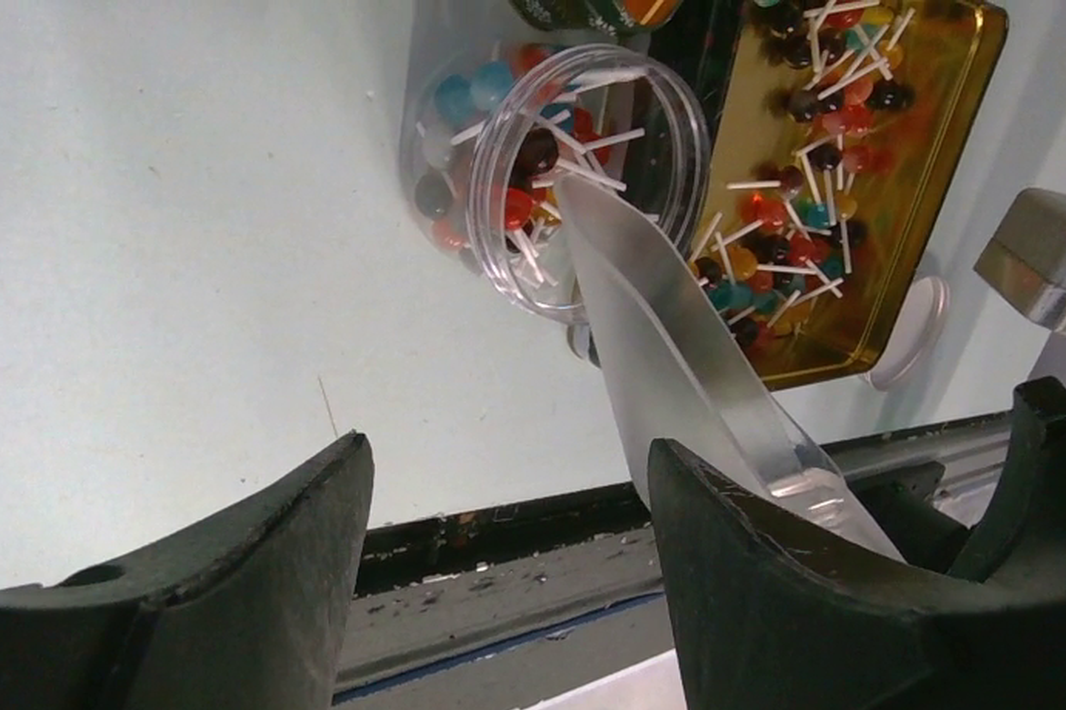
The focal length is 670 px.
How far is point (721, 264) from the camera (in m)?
0.32
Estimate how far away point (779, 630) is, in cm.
7.6
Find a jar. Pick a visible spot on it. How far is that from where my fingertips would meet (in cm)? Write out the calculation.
Where the fingertips would meet: pixel (505, 451), depth ≈ 14.9 cm
Jar: pixel (528, 85), depth ≈ 18.2 cm
Ahead = object depth − fingertip depth = 18.2 − 14.9 = 3.3 cm
Right of the fingertips ≈ 0.6 cm
Down from the fingertips ≈ -9.7 cm
Distance = √(ahead² + right² + down²) = √(3.3² + 0.6² + (-9.7)²) = 10.3 cm
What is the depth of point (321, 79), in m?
0.20
